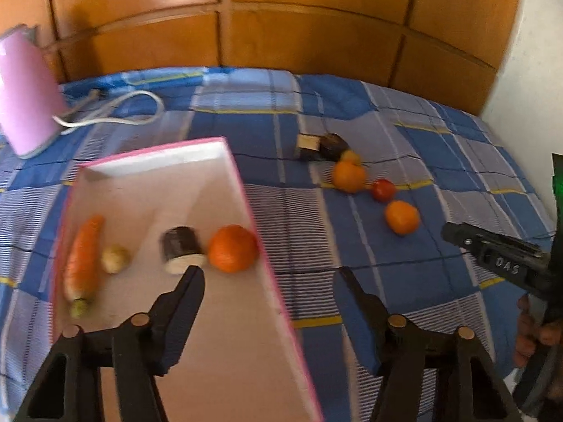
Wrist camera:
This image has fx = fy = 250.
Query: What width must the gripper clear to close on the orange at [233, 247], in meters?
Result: approx. 0.041 m
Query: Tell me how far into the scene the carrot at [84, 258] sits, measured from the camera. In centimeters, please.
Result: approx. 17.4 cm
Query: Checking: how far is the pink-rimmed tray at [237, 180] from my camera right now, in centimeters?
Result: approx. 24.1 cm
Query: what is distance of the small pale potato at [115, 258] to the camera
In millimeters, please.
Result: approx. 182 mm
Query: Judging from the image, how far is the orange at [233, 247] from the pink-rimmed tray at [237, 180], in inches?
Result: approx. 3.0 in
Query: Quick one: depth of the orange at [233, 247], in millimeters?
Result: approx. 190 mm
